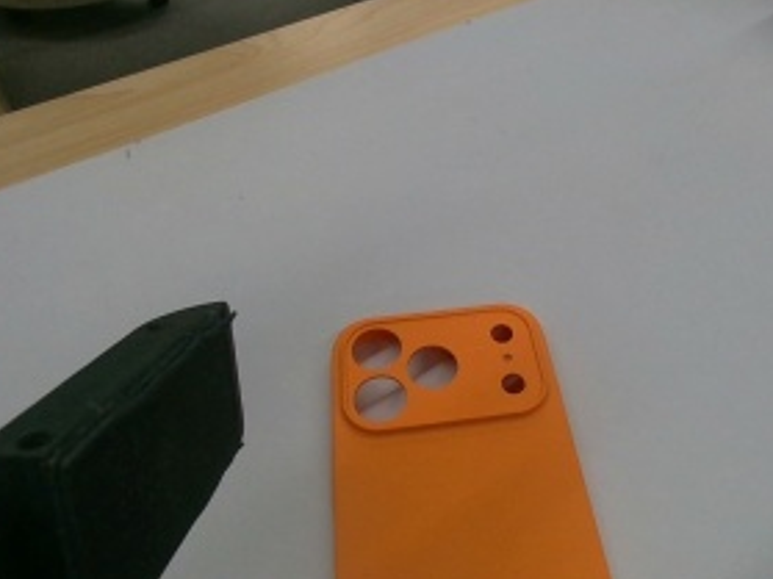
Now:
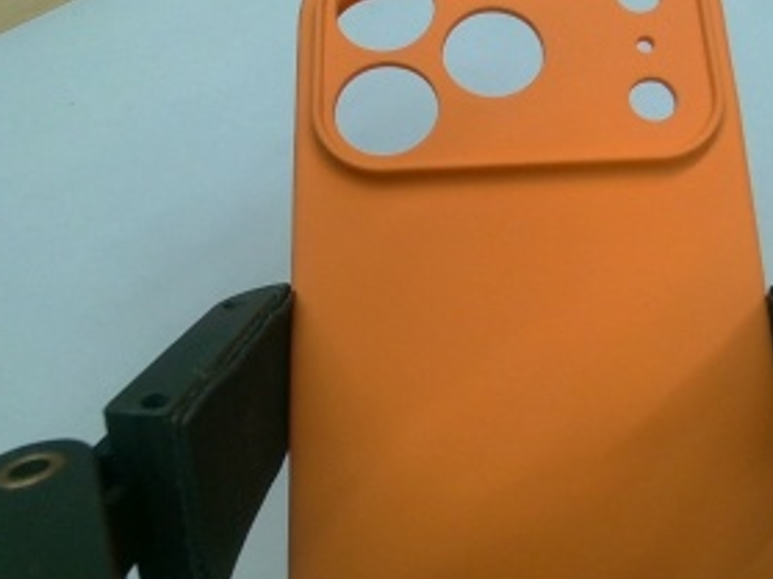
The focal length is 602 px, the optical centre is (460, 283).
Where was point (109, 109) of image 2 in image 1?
[278, 205]
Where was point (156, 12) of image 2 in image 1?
[323, 119]
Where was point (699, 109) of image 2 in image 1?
moved
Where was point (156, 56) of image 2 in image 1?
[323, 160]
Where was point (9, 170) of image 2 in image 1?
[181, 253]
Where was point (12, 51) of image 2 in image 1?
[188, 141]
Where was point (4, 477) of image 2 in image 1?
on the gripper
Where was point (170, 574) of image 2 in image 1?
on the gripper
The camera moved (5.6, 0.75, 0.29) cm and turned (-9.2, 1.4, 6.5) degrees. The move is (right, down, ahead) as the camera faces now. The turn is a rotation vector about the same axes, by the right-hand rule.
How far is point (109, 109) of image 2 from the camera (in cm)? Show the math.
Match in image 1: (278, 205)
Lens distortion: small
Corrected for the turn = (278, 205) rotated by (9.2, -1.4, -6.5) degrees = (242, 126)
Disparity in x = 242 − 109 = 133 px
Pixels from centre = 242 − 460 = -218 px
Depth = (focal length × move right − pixels from centre × move ahead) / disparity = (602 × 5.6 − (-218) × 0.29) / 133 = (3371.2 − (-63.22)) / 133 = 3434.42 / 133 = 25.8 cm
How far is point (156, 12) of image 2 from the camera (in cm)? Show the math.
Match in image 1: (323, 119)
Lens distortion: small
Corrected for the turn = (323, 119) rotated by (9.2, -1.4, -6.5) degrees = (274, 27)
Disparity in x = 274 − 156 = 118 px
Pixels from centre = 274 − 460 = -186 px
Depth = (focal length × move right − pixels from centre × move ahead) / disparity = (602 × 5.6 − (-186) × 0.29) / 118 = (3371.2 − (-53.94)) / 118 = 3425.14 / 118 = 29.0 cm
